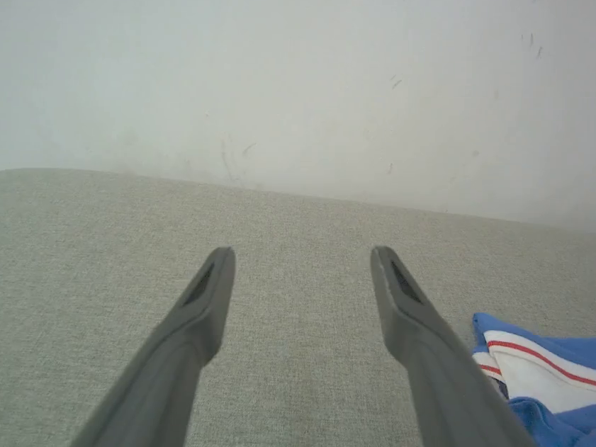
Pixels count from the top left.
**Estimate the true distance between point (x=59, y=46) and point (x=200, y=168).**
Approx. 24.8 centimeters

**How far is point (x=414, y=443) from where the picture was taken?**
Approx. 19.9 centimeters

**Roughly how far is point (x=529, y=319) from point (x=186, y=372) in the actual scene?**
Approx. 30.2 centimeters

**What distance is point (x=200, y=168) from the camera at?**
Approx. 57.5 centimeters

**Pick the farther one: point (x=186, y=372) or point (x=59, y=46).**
Point (x=59, y=46)

